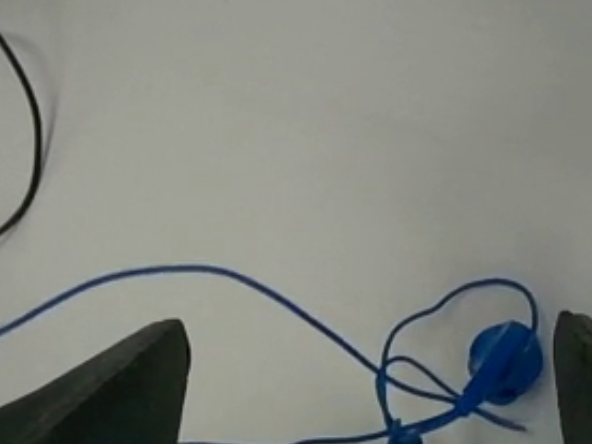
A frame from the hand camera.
Query: camera to the spot at <48, 256> distance pls
Result: 31.3 cm
Query: From where this photo was taken, how far away is the spot at <211, 161>?
Result: 26.2 cm
Query: The spot at <61, 260>: less than 70 cm from camera?
Result: yes
Query: Tell me which of the spot at <588, 410> and the spot at <256, 303> is more distant from the lens.
Result: the spot at <256, 303>
Query: How far off is the spot at <61, 260> from the spot at <48, 256>?
Result: 0.8 cm
Query: Could you work out the distance between the spot at <565, 149> and the spot at <472, 438>?
Result: 7.1 cm
